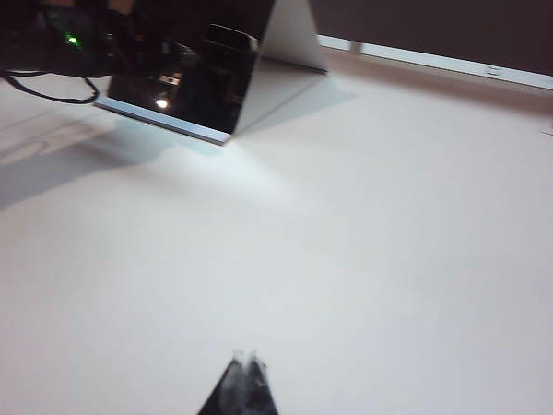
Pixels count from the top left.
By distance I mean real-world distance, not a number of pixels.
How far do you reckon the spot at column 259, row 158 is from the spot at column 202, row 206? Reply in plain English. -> About 9.4 cm.
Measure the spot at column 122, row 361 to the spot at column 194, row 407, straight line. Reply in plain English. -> They're about 5.1 cm apart.
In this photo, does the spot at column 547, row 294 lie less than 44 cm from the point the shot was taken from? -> yep
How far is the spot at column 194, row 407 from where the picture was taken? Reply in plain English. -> I'd say 21.7 cm.
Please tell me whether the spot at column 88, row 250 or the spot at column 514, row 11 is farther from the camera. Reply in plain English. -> It's the spot at column 514, row 11.
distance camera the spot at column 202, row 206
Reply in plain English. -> I'd estimate 35.5 cm.
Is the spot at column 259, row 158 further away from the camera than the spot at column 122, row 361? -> yep
